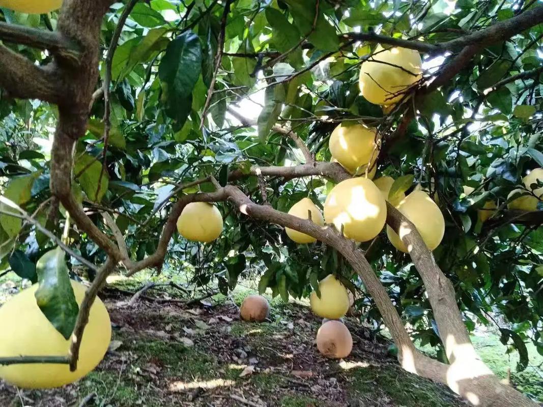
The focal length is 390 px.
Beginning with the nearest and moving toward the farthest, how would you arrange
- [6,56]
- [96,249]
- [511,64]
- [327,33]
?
[6,56] → [327,33] → [511,64] → [96,249]

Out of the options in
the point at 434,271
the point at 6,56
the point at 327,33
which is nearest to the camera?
the point at 6,56

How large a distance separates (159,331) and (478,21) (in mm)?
2201

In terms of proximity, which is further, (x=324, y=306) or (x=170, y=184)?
(x=324, y=306)

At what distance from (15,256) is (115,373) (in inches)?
33.7

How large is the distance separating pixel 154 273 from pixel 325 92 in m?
3.16

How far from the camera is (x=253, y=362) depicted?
2178 millimetres

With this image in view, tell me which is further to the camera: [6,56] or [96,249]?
[96,249]

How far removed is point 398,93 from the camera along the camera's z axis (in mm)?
1084

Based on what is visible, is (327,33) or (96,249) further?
(96,249)

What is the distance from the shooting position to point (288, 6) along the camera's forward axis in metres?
0.75

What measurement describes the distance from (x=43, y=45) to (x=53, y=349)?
1.46 feet

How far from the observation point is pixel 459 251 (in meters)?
1.48

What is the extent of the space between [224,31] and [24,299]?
1.79 ft

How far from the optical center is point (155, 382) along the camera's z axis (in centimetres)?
171

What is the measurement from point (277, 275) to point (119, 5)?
1.42 metres

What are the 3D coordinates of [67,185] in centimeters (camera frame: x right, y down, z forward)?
(-25, -2, 47)

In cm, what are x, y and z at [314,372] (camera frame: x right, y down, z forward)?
(25, 97, 222)

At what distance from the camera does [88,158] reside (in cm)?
87

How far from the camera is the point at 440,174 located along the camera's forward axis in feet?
4.67

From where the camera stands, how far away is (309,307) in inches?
147

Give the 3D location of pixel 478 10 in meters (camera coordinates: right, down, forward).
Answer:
(0.69, -0.64, 1.29)

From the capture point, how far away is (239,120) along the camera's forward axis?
196 cm
